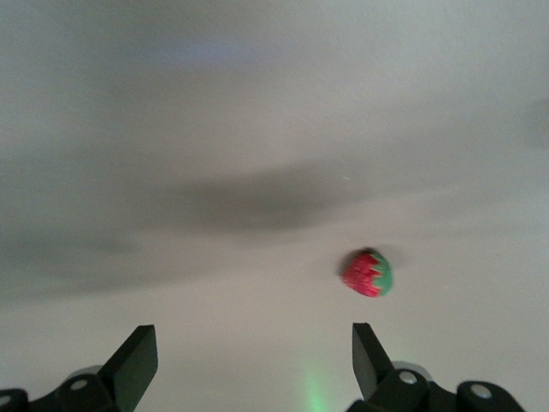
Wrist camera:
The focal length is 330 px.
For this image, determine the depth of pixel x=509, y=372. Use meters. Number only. 0.38
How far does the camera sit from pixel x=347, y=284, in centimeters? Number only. 24
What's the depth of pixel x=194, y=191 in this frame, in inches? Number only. 8
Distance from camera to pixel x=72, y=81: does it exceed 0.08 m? yes
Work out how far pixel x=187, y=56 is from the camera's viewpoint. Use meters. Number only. 0.15
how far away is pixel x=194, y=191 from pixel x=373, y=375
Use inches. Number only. 5
